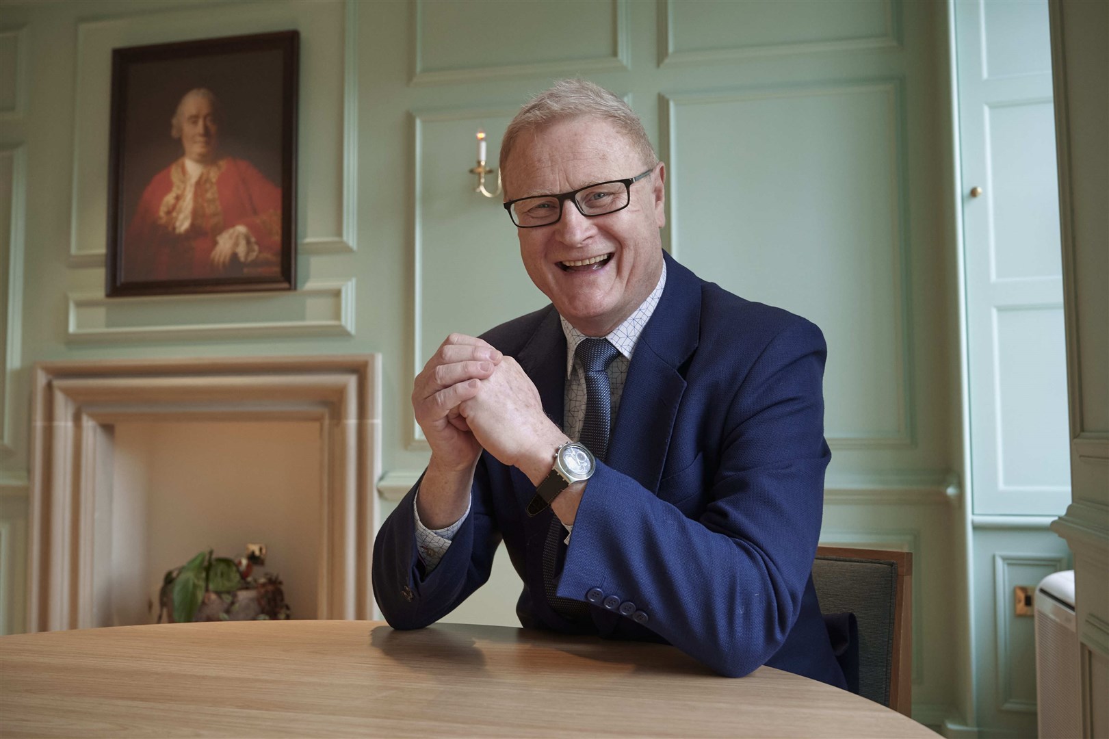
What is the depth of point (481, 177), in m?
3.34
